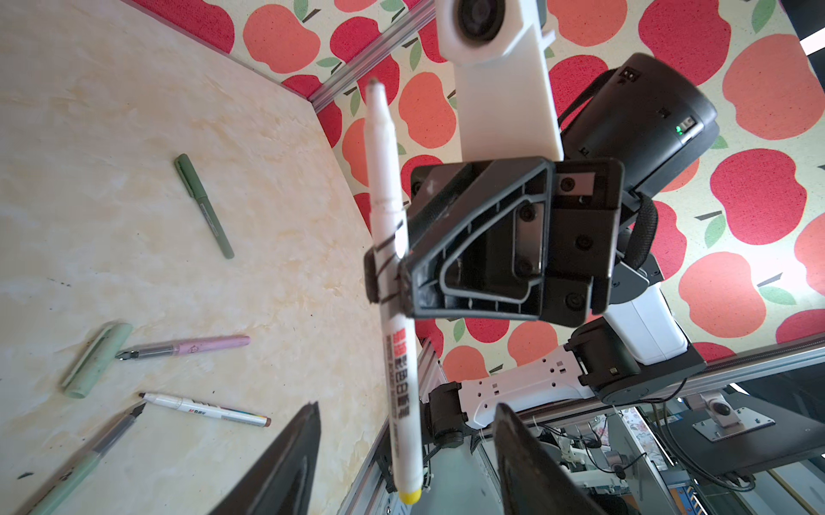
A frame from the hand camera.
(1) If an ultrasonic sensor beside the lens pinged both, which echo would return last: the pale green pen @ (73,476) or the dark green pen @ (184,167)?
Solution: the dark green pen
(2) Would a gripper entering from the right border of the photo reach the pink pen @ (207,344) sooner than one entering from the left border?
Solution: no
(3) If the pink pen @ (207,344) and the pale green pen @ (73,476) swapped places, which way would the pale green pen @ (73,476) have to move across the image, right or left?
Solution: right
